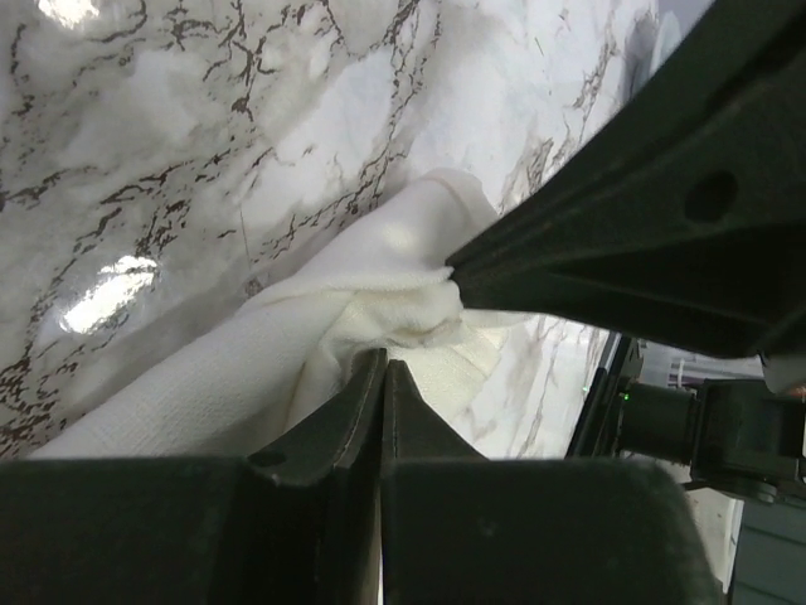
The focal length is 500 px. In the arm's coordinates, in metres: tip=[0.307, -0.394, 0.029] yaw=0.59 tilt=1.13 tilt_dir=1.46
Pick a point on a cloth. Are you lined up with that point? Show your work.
Cloth: at (375, 290)
Where the gripper would land, going straight down: (356, 365)
Offset right in the image ≈ -0.016 m, after correcting for the viewing angle (in raw pixels, the point is right of the landing spot)
Offset up in the image ≈ 0.025 m
Image right, in the arm's axes = (cos(yaw), sin(yaw)) = (cos(0.59), sin(0.59)) = (0.831, 0.556)
Image up, in the arm's axes = (-sin(yaw), cos(yaw)) = (-0.556, 0.831)
Move = offset right * image right + offset up * image up = -0.016 * (0.831, 0.556) + 0.025 * (-0.556, 0.831) = (-0.027, 0.012) m
New position = tip + move = (0.307, -0.394) + (-0.027, 0.012) = (0.280, -0.382) m
Length of the move = sqrt((-0.027)^2 + 0.012^2) = 0.030 m
Lined up (within 0.02 m)? 0.030 >= 0.02, so no
